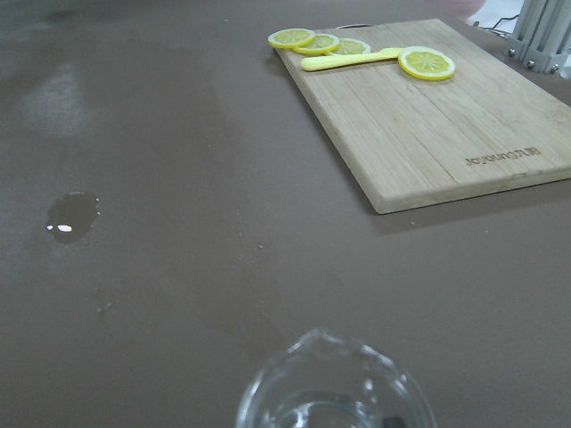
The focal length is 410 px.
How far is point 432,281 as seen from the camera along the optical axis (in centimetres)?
27.0

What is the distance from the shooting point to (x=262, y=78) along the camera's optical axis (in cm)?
47.8

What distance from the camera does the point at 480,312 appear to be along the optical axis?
0.829 ft

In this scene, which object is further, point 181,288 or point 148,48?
point 148,48

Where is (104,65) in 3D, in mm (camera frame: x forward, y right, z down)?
(496, -219, -178)

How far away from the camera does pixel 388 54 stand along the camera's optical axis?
18.55 inches

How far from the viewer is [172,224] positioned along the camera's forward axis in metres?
0.30

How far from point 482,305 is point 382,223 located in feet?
0.29

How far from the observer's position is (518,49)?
496mm

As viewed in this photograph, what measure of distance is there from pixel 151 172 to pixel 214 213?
77 mm

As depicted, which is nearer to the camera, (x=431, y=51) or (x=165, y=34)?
(x=431, y=51)

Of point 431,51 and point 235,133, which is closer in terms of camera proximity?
point 235,133

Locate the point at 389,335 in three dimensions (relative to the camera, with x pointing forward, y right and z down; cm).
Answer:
(24.1, 6.0, 7.2)

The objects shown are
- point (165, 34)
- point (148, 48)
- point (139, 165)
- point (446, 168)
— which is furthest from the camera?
point (165, 34)

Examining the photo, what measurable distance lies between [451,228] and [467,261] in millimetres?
31

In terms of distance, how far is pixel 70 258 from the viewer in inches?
11.02

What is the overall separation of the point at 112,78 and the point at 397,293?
0.40 meters

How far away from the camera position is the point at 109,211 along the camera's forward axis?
12.32 inches

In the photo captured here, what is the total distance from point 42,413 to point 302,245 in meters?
0.18

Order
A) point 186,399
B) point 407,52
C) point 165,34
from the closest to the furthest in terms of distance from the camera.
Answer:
1. point 186,399
2. point 407,52
3. point 165,34

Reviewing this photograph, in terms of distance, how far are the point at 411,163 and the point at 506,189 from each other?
79 mm

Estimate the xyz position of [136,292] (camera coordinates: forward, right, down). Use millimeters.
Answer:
(260, -94, 51)

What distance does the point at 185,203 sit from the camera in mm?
321
